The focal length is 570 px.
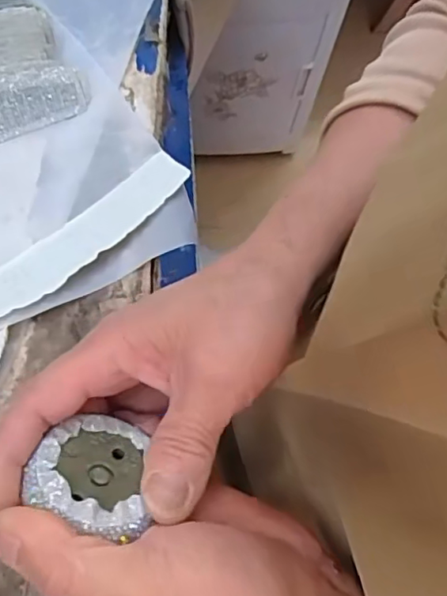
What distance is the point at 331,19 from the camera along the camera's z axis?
954 millimetres

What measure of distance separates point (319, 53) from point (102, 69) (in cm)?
72.7

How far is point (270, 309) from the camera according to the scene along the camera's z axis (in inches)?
8.37

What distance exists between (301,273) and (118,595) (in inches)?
5.19

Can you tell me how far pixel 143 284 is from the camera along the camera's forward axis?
1.047 feet

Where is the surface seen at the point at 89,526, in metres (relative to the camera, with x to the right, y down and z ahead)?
(-0.045, 0.076, 0.182)

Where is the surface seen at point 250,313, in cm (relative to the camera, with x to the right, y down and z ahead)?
(0.8, 0.6, 20.9)

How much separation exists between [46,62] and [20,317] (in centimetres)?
17.6

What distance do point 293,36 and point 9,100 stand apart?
726 millimetres

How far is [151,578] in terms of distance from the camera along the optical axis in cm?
16.7

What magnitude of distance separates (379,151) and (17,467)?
8.13 inches

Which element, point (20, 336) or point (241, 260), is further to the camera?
point (20, 336)

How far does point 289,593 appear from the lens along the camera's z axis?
0.18m

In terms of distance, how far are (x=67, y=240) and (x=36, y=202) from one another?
1.45 inches

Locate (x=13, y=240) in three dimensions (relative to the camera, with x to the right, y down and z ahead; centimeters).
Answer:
(-12.5, -3.4, 31.7)

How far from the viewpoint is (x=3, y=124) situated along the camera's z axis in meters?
0.34

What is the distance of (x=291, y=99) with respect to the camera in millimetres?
1107

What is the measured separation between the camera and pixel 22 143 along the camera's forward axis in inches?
13.70

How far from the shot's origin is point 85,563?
16.7 centimetres
